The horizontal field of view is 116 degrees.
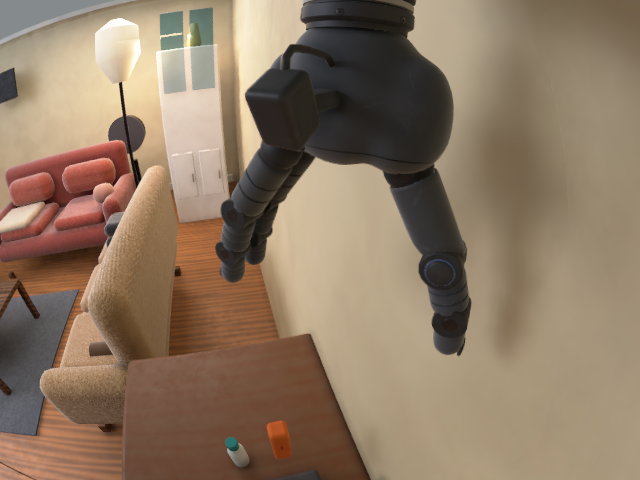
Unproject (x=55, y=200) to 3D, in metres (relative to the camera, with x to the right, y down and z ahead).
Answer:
(-2.879, -0.430, 2.587)

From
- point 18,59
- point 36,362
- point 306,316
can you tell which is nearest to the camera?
point 306,316

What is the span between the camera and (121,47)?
6.525 ft

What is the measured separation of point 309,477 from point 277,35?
1.204m

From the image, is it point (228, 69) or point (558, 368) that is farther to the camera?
point (228, 69)

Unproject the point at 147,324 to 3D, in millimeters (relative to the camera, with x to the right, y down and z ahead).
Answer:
(-719, 352, 1154)

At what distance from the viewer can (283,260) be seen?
1310mm

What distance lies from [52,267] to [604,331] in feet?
12.555

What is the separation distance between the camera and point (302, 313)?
1.069 metres

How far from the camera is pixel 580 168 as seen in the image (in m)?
0.139

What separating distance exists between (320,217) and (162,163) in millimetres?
3940

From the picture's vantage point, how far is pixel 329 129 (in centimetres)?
14.1

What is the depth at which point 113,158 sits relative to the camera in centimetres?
263.7

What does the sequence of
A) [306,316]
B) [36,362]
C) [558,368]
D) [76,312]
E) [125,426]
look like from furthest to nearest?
[76,312] > [36,362] > [306,316] > [125,426] > [558,368]

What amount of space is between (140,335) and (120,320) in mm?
138

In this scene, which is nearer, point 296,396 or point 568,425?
point 568,425

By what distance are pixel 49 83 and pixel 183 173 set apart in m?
2.525

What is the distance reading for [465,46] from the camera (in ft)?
0.673

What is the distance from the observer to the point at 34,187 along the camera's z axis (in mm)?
2272

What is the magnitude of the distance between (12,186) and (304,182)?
351.3cm

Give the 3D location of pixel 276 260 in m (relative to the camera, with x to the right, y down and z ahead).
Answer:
(-0.213, 0.100, 1.538)

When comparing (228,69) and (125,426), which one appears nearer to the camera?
(125,426)

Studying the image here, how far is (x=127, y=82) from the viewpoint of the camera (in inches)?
123.07
